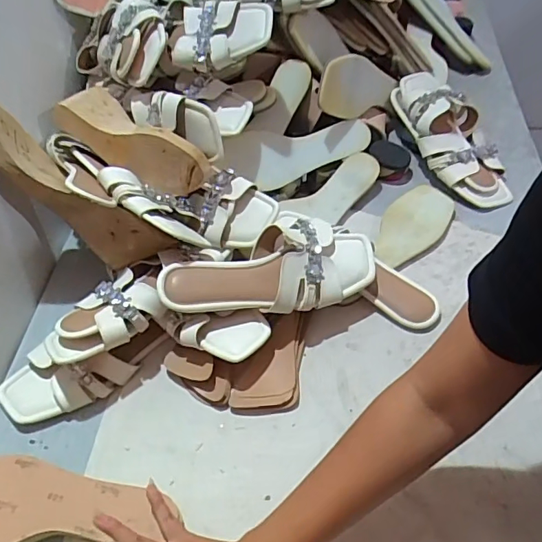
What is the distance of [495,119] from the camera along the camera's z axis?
0.774 meters

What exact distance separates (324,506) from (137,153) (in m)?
0.430

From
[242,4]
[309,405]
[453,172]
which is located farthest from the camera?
[453,172]

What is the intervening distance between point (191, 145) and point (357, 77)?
10.15 inches

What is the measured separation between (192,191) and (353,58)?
0.900 feet

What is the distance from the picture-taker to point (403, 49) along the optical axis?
2.569ft

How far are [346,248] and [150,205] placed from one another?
228 millimetres

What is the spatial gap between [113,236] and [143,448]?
0.239 metres

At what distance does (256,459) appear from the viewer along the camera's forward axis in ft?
1.672

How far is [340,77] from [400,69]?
29.2 cm

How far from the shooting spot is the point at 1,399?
55.2 centimetres

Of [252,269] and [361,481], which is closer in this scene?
[361,481]

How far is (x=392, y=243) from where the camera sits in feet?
2.132

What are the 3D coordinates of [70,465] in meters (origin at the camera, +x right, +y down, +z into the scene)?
(-0.207, 0.201, 0.520)

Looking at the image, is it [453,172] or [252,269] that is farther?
[453,172]

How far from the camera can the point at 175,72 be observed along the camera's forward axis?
0.649 metres

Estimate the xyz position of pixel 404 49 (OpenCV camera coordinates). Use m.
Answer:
(0.208, -0.345, 0.785)

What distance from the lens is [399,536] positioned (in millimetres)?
455

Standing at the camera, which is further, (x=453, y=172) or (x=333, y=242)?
(x=453, y=172)

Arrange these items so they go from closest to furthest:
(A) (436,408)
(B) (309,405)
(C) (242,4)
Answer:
(A) (436,408) < (B) (309,405) < (C) (242,4)

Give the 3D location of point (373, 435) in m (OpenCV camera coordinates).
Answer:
(0.080, 0.128, 0.392)

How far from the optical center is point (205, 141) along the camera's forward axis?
586mm

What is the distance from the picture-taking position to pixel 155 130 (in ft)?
1.905
